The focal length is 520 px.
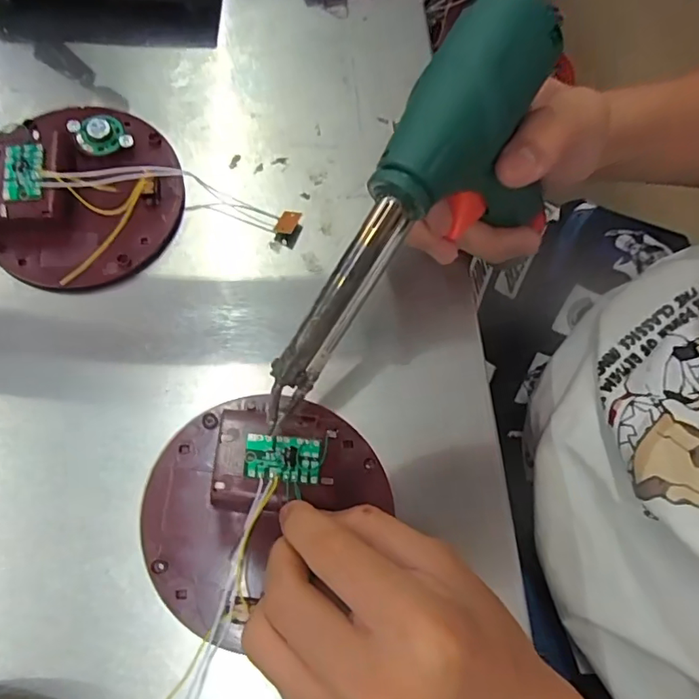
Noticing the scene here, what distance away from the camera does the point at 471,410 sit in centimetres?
64.7

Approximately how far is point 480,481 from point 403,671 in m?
0.409

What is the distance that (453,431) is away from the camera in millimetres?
639

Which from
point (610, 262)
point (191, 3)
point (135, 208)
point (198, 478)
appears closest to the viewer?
point (198, 478)

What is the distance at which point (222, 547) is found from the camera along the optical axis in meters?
0.238

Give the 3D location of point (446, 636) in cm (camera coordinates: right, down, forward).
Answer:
(3.0, 9.3, 16.6)

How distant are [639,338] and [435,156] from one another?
0.252m

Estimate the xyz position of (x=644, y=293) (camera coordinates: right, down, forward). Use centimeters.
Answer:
(20.3, -3.6, 40.7)

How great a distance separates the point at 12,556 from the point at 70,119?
0.253 metres

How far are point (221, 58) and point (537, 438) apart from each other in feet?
1.104

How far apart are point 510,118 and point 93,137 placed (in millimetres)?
230

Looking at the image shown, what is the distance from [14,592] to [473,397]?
0.531m

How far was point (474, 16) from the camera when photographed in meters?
0.220

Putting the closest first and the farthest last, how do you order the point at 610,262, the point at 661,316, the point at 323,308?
1. the point at 323,308
2. the point at 661,316
3. the point at 610,262

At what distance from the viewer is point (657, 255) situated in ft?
1.525

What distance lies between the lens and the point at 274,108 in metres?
0.346

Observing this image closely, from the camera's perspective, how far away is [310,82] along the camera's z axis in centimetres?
35.8

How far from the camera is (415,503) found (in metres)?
0.542

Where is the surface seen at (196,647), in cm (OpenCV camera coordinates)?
(-7.2, 13.9, 22.5)

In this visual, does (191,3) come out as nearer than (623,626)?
No

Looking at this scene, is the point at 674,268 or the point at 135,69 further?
the point at 135,69

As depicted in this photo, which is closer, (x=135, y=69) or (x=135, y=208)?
(x=135, y=208)

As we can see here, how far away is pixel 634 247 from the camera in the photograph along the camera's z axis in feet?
1.536
